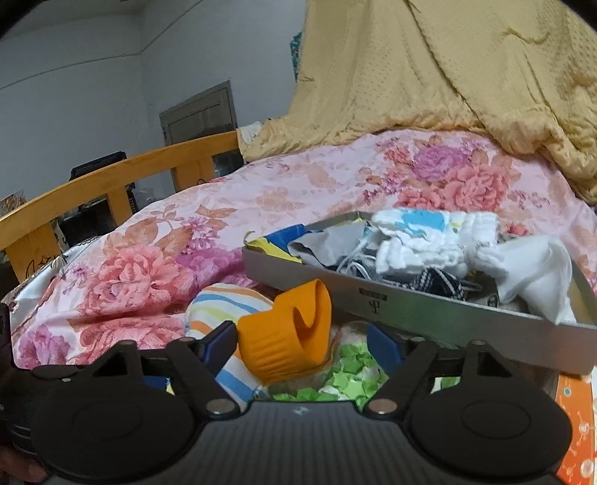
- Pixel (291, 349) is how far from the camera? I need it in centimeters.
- 14.7 centimeters
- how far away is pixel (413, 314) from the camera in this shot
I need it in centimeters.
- 17.9 centimeters
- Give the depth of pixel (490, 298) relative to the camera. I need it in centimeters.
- 16.3 centimeters
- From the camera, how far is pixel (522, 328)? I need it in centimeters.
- 12.6 centimeters
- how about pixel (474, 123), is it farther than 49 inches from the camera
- no
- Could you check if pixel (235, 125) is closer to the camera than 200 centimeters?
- yes
